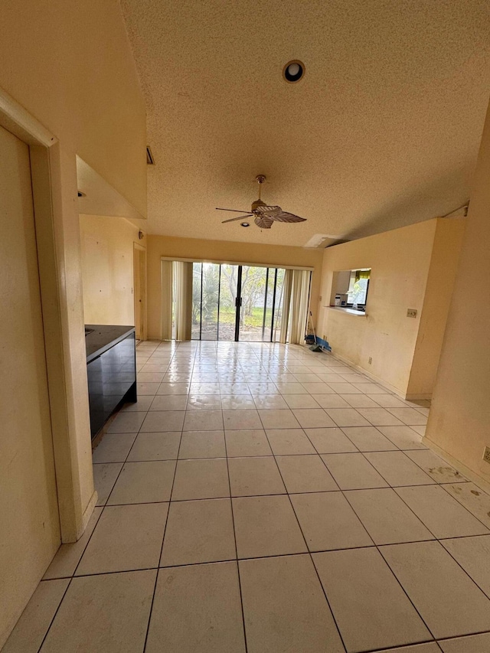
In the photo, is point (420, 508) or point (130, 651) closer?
point (130, 651)

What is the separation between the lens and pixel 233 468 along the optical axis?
1.81 m

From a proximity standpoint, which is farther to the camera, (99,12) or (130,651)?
(99,12)

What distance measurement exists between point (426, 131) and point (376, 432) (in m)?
2.99

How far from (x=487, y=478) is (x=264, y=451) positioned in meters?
1.61

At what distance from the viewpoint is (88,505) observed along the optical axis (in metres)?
1.37

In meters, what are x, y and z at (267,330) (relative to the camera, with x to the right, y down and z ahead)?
(0.63, 0.11, 6.73)

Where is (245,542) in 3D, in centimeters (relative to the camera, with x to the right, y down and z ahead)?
(0, 116, 129)

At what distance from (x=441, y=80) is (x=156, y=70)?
2.28 metres

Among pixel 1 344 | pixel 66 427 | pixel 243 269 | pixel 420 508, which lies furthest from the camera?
pixel 243 269

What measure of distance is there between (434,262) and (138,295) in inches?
201

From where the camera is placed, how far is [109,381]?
2018 millimetres

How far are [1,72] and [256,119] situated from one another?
2298mm

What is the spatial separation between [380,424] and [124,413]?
266 centimetres

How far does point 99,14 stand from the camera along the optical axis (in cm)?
130

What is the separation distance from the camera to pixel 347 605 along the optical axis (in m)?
1.06

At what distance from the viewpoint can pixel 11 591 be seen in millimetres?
921

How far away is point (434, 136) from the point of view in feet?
7.86

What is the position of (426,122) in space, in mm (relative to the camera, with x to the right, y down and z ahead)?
(1708, -1920, 2262)

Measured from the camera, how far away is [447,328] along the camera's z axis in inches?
80.7

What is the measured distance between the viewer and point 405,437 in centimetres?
231

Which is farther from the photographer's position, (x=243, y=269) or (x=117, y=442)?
(x=243, y=269)

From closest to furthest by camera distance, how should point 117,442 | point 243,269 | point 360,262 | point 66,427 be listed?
point 66,427
point 117,442
point 360,262
point 243,269
